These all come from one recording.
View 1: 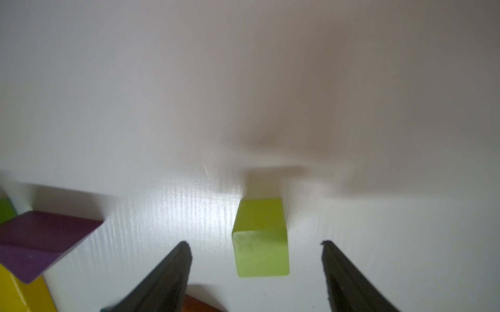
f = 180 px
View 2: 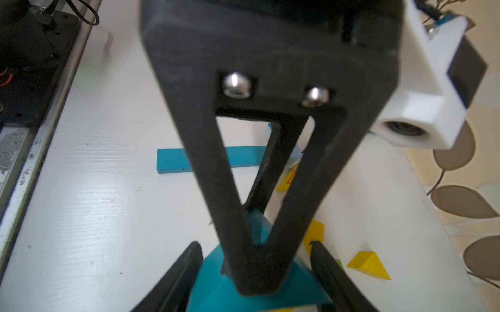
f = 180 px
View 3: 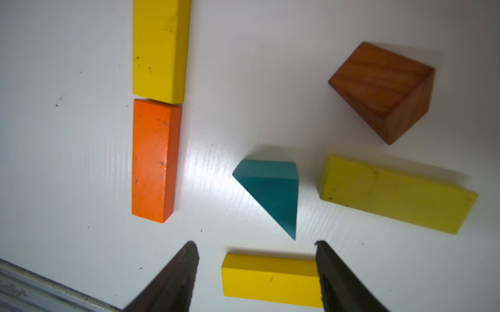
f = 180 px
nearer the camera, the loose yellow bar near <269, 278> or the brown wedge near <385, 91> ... the brown wedge
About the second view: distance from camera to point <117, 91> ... 0.272m
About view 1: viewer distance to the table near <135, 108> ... 0.110m
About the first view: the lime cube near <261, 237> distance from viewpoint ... 0.096m
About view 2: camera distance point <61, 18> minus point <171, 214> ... 0.057m
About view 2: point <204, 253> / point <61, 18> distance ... 0.415m
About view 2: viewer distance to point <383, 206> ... 0.368m
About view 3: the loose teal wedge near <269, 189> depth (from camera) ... 0.106m
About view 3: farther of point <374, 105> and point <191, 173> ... point <191, 173>
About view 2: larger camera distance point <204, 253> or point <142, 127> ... point <142, 127>
